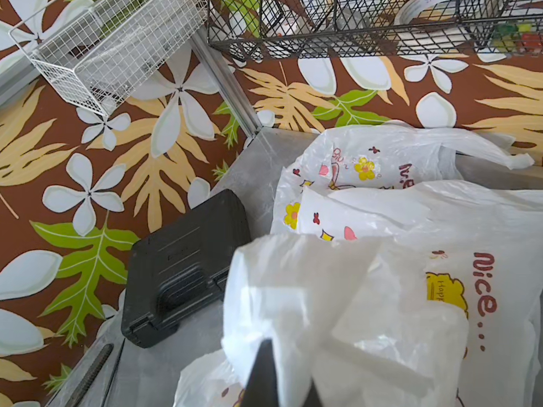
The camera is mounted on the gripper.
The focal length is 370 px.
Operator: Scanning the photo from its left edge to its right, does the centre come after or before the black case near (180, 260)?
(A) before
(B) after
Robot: (B) after
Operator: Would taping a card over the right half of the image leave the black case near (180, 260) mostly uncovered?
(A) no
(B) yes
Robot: (B) yes
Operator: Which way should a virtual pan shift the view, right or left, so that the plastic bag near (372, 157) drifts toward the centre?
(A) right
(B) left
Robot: (A) right
